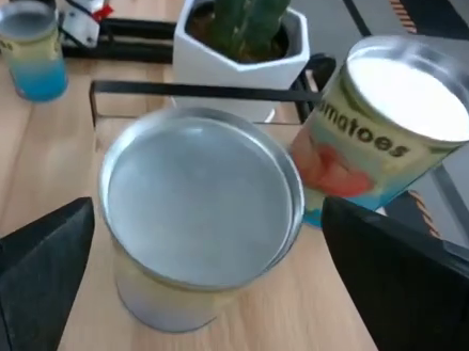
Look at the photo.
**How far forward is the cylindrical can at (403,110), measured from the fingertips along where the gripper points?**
2.1 inches

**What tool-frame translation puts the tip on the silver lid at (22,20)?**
7.3 inches to the left / 2.5 inches up / 12.1 inches forward

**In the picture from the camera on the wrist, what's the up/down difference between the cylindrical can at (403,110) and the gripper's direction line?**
0.9 inches up

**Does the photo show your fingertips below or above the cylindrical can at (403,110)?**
below

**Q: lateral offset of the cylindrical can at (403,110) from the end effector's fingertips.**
3.3 inches to the right

